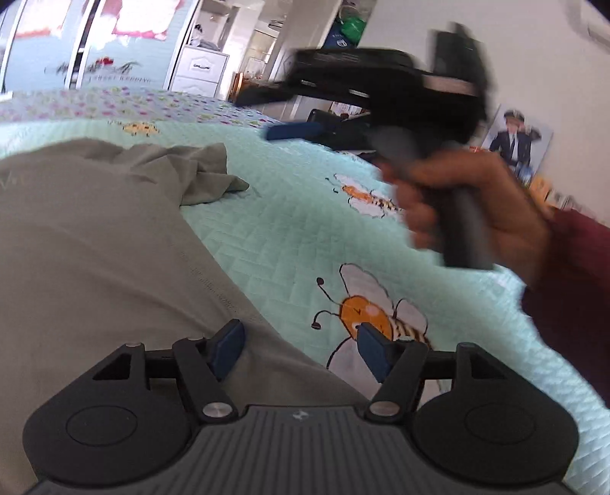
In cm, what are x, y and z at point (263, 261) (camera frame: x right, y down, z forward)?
(-2.7, 0.2, 21.2)

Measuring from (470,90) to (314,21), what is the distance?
2.823 metres

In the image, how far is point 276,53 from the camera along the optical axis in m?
2.495

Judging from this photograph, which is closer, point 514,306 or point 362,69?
point 362,69

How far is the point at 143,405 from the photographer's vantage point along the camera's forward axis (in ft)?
0.186

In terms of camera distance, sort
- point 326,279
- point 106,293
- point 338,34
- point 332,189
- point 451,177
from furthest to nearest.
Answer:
point 338,34 > point 332,189 > point 326,279 > point 451,177 > point 106,293

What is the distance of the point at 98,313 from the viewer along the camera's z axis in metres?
0.110

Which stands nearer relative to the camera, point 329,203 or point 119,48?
point 329,203

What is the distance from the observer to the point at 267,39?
14.003ft

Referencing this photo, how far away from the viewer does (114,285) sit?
0.125 metres

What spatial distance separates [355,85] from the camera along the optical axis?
0.149 meters

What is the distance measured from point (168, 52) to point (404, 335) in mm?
2243

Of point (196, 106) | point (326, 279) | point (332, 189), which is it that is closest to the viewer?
point (326, 279)

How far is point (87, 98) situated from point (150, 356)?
974 millimetres

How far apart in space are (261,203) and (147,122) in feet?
1.323

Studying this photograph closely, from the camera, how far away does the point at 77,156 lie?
0.208 m

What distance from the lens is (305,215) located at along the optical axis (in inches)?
12.45

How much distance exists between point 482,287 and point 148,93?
1176 mm

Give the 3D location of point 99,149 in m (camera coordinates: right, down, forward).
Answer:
(-0.215, -0.118, 0.233)

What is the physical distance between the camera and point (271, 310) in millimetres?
170

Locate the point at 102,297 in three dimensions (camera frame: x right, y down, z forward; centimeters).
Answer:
(-9.9, 1.9, 11.7)

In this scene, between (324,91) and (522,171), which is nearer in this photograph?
(324,91)

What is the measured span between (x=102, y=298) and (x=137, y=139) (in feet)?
1.188
